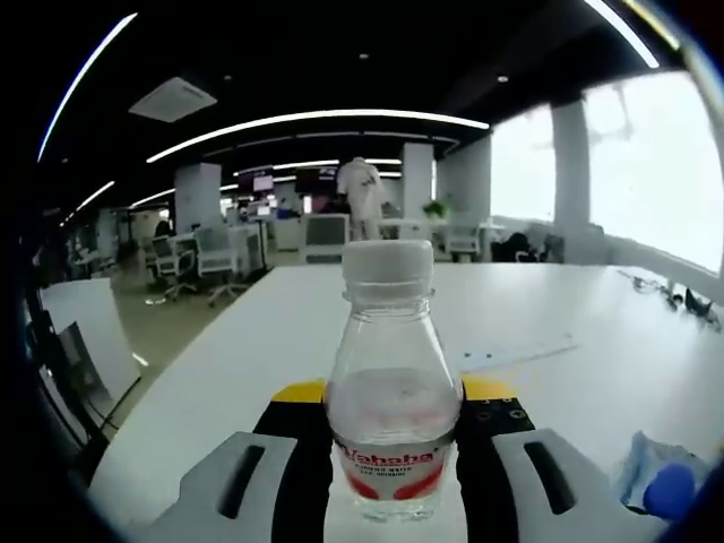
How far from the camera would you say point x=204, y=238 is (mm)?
2041mm, roughly.
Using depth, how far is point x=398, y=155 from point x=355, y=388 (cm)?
That's roughly 587.8cm.
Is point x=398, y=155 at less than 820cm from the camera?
yes
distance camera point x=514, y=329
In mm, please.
It's about 404mm away.
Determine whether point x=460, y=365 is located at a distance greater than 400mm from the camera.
no
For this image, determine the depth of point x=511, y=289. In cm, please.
About 62.5cm.
